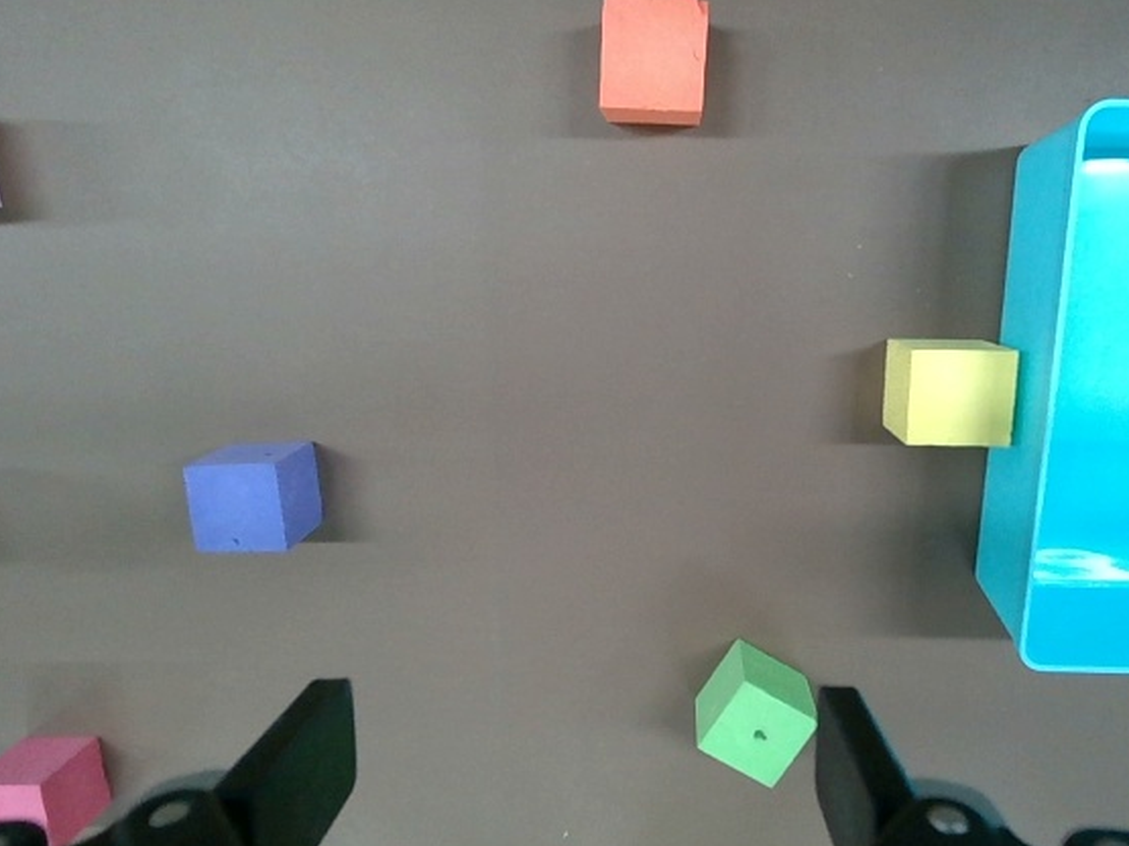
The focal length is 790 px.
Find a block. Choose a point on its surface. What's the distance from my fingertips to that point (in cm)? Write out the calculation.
Where the fingertips would meet: at (591, 702), depth ≈ 16.4 cm
Block: at (753, 706), depth ≈ 52.3 cm
Forward = object depth − fingertip depth = 52.3 − 16.4 = 35.9 cm
Right of the fingertips ≈ 8.4 cm
Down from the fingertips ≈ 13.4 cm
Straight-line distance = √(forward² + right² + down²) = √(35.9² + 8.4² + 13.4²) = 39.2 cm
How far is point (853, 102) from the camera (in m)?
0.499
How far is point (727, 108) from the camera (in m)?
0.503
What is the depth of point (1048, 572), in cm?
55.6
